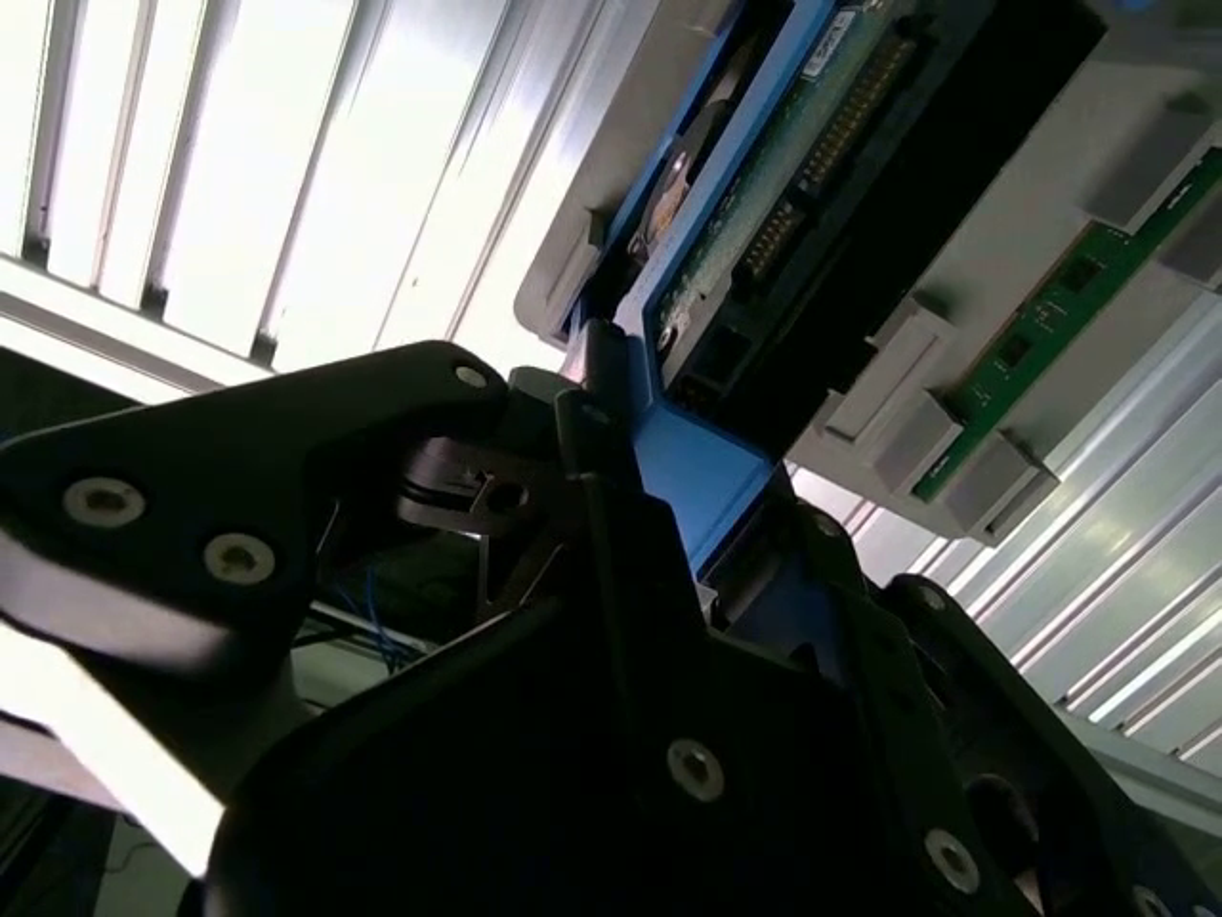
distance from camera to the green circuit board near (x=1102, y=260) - 23.7 centimetres
